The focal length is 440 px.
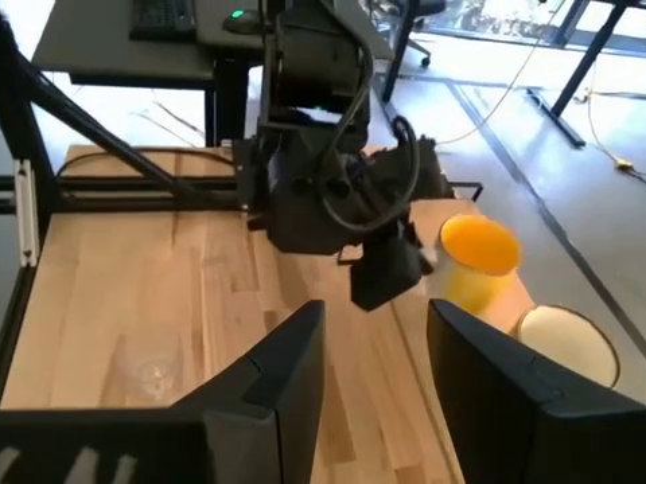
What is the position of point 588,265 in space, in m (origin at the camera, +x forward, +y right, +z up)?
(2.185, 1.372, -0.122)

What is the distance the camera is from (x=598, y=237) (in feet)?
7.754

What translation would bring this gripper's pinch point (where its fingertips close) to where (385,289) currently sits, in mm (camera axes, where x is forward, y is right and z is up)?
(239, 35, -19)

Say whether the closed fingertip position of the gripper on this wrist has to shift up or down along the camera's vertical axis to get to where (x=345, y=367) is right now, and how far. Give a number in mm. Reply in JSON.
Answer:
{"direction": "down", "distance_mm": 161}

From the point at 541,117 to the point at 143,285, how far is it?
3.423 metres

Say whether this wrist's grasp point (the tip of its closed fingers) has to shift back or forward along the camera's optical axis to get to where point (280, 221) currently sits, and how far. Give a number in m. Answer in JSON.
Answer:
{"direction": "forward", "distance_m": 0.199}

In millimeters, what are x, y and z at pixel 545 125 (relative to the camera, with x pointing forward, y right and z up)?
(3188, 1669, 872)

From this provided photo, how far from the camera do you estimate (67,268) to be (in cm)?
65.8

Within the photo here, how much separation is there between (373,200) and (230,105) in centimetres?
87.9

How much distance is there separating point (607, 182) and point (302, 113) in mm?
3116

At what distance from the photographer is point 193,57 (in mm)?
1040

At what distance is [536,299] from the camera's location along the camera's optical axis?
196.6 cm

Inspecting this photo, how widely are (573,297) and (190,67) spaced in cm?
191.8

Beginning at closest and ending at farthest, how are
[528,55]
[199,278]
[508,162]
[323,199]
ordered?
[323,199] → [199,278] → [508,162] → [528,55]

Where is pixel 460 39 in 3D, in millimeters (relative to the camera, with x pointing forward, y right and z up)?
(4124, 1327, 1946)

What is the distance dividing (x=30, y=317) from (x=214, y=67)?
679 millimetres

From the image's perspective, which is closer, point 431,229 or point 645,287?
point 431,229

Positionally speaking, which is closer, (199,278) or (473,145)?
(199,278)

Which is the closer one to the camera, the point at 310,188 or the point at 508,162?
the point at 310,188

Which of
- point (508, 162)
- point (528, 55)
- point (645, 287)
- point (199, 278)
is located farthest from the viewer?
point (528, 55)

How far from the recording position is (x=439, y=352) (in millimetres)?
95

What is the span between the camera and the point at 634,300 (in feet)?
6.756

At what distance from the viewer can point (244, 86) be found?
3.477 feet

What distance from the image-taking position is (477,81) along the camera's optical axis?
3.540 m

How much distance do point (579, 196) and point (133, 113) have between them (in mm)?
2627

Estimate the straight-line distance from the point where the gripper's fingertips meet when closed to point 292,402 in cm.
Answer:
4.7

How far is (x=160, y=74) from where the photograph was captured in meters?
0.975
